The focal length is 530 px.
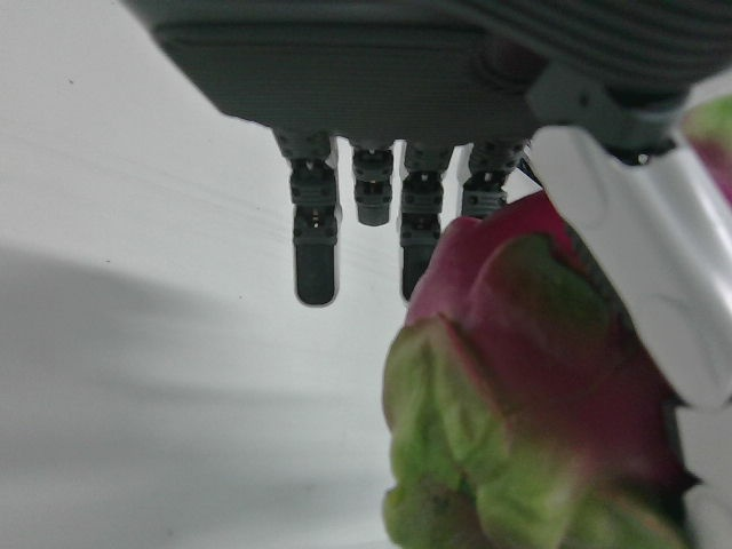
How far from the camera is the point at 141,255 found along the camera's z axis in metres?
0.34

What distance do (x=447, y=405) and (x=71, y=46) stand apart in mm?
396

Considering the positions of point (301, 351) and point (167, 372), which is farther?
point (301, 351)

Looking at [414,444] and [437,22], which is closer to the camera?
[437,22]

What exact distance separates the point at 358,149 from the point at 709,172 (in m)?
0.13

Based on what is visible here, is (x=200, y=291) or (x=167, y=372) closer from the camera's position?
(x=167, y=372)

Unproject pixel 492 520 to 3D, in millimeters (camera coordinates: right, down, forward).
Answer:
(23, 45, 96)

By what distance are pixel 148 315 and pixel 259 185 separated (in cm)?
17.1

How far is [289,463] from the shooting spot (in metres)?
0.37

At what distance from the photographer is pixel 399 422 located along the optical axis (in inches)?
4.28

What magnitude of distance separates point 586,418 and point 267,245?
0.37 m

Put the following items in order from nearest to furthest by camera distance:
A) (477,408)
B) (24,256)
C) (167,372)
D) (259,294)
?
(477,408)
(24,256)
(167,372)
(259,294)

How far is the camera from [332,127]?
10.1 cm

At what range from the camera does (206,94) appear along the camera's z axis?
9.3cm

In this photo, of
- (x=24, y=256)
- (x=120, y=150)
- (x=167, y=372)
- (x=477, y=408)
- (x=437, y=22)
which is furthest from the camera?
(x=120, y=150)

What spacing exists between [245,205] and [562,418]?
1.238 ft

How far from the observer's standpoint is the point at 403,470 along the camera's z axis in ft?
0.35

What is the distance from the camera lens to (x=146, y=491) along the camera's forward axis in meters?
0.29

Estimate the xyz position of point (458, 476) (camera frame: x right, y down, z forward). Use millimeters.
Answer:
(17, 39, 101)

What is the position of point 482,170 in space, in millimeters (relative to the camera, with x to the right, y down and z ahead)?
(41, -36, 190)

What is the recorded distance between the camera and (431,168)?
0.633 feet

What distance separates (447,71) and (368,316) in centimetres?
42.6

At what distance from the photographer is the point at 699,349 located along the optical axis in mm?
72
